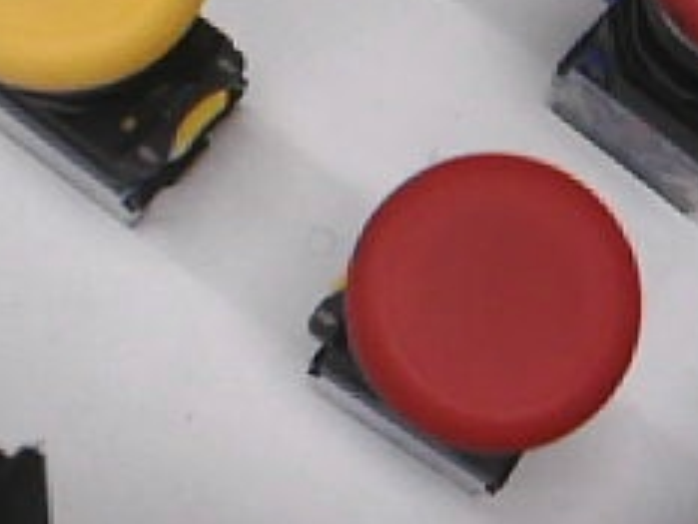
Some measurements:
**Question:** Please work out how wide the red button @ (495, 297) is.
**Answer:** Around 3.8 cm, I'd say.

**Question:** Need depth of the red button @ (495, 297) from the camera.
**Answer:** Roughly 18.6 cm.

